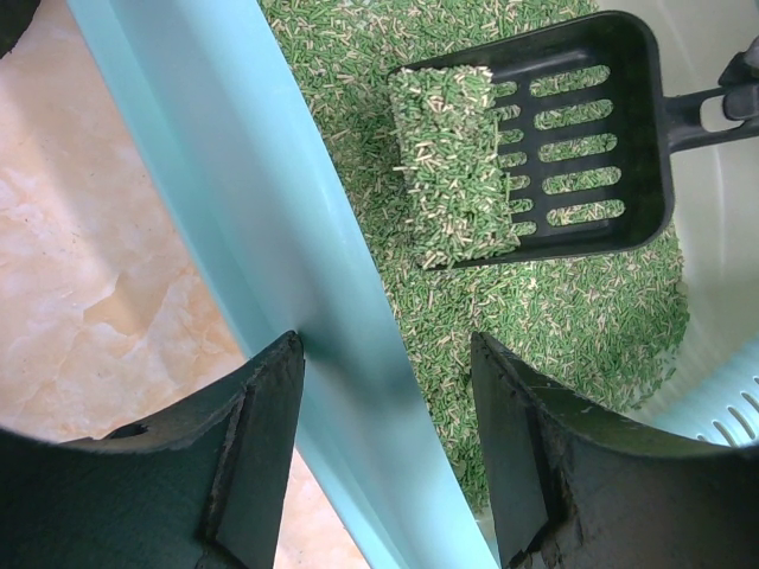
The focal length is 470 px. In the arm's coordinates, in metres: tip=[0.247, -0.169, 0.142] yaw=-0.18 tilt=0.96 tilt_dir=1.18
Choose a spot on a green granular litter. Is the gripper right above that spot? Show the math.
Green granular litter: at (446, 121)
Where the gripper would land: (388, 344)
Offset right in the image: about 0.040 m
Offset up in the image: about 0.096 m
Image right, in the arm's axes = (cos(yaw), sin(yaw)) = (cos(-0.18), sin(-0.18)) = (0.984, -0.179)
Image up, in the arm's axes = (-sin(yaw), cos(yaw)) = (0.179, 0.984)
Move = offset right * image right + offset up * image up = 0.040 * (0.984, -0.179) + 0.096 * (0.179, 0.984) = (0.057, 0.087) m
Target = tip + move = (0.247, -0.169) + (0.057, 0.087) = (0.304, -0.082) m
Distance to move = sqrt(0.057^2 + 0.087^2) = 0.104 m
Lined up (within 0.02 m)? 0.104 >= 0.02, so no
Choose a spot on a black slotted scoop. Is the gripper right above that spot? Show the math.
Black slotted scoop: at (652, 125)
Where the gripper would land: (388, 344)
Offset right in the image: about 0.114 m
Offset up in the image: about 0.086 m
Image right, in the arm's axes = (cos(yaw), sin(yaw)) = (cos(-0.18), sin(-0.18)) = (0.984, -0.179)
Image up, in the arm's axes = (-sin(yaw), cos(yaw)) = (0.179, 0.984)
Move = offset right * image right + offset up * image up = 0.114 * (0.984, -0.179) + 0.086 * (0.179, 0.984) = (0.128, 0.064) m
Target = tip + move = (0.247, -0.169) + (0.128, 0.064) = (0.375, -0.105) m
Distance to move = sqrt(0.128^2 + 0.064^2) = 0.143 m
Lined up (within 0.02 m)? 0.143 >= 0.02, so no
